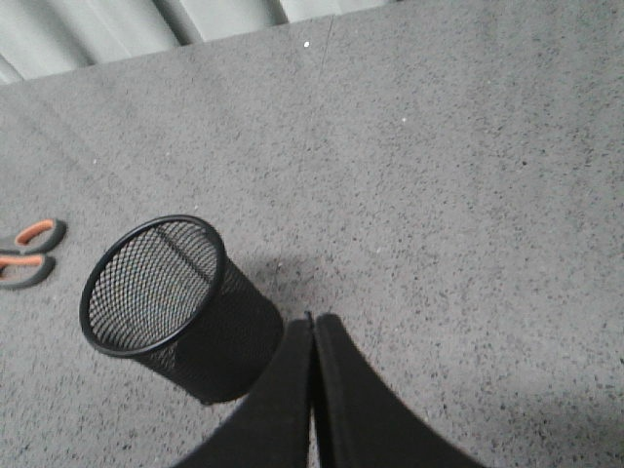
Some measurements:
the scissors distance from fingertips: 44.0 cm.
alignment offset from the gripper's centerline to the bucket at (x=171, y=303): 9.9 cm left and 9.9 cm down.
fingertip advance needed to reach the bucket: 19.7 cm.
